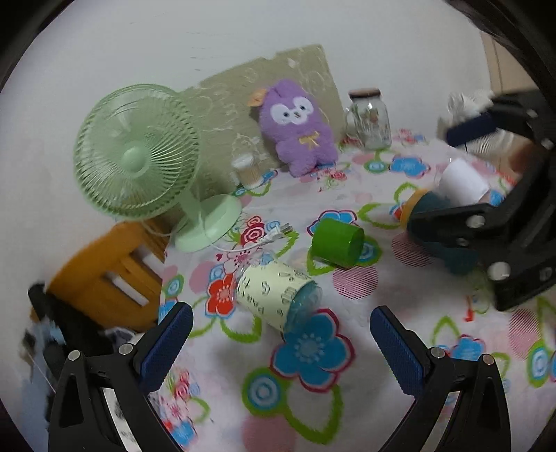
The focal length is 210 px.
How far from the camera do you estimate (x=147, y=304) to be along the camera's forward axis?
0.618 meters

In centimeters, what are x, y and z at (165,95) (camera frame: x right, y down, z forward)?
(-16.0, -20.6, 21.3)

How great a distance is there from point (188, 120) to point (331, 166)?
31.1 centimetres

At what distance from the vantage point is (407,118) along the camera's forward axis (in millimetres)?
535

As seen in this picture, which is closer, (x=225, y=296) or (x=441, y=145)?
(x=225, y=296)

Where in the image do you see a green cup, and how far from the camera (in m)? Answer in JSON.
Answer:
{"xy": [337, 242], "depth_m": 0.229}

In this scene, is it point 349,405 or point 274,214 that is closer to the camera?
point 349,405

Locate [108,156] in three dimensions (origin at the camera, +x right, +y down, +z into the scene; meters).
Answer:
(-0.239, -0.120, 0.209)

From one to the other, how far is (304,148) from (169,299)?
38.9 centimetres

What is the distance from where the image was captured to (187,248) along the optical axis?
1.322ft

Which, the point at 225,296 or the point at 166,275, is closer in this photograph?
the point at 225,296

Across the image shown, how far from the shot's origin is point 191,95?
1.184ft

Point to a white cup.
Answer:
[460, 181]

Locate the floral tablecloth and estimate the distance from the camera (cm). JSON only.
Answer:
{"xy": [348, 400], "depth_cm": 14.7}

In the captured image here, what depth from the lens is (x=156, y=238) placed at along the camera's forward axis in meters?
0.482

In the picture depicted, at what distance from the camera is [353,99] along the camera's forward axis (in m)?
0.362

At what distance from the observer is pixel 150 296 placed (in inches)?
23.32

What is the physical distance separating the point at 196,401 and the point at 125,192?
0.977ft

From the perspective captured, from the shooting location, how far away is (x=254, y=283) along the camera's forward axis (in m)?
0.201

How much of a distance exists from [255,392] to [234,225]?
0.306 meters
